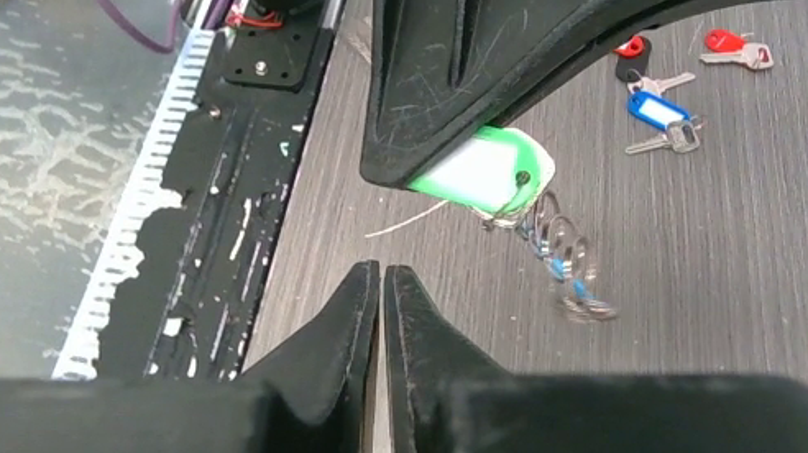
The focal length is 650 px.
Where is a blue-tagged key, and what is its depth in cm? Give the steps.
Pixel: (649, 107)
Edge pixels: (629, 98), (674, 121)
Apparent size = sqrt((674 - 629)^2 + (121 - 98)^2) = 51 px
Physical size: about 3.7 cm
Distance = focal length * physical size / apparent size = 650 * 3.7 / 51 = 47.2 cm
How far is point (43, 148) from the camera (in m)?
0.525
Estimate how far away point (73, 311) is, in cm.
45.8
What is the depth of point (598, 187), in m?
0.464
